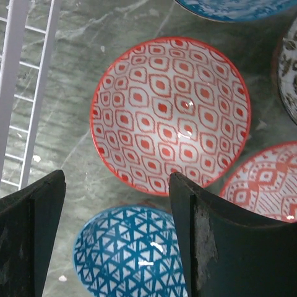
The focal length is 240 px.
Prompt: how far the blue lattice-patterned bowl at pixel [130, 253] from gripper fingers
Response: 0.154 m

